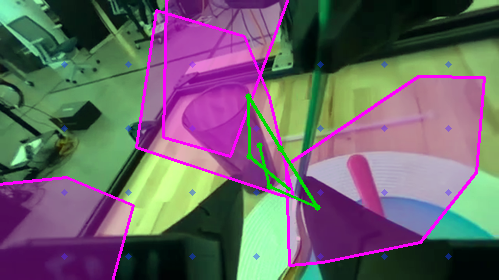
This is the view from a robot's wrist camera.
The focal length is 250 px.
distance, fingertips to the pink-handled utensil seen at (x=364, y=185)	0.166m
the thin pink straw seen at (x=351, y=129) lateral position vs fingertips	right: 0.149m
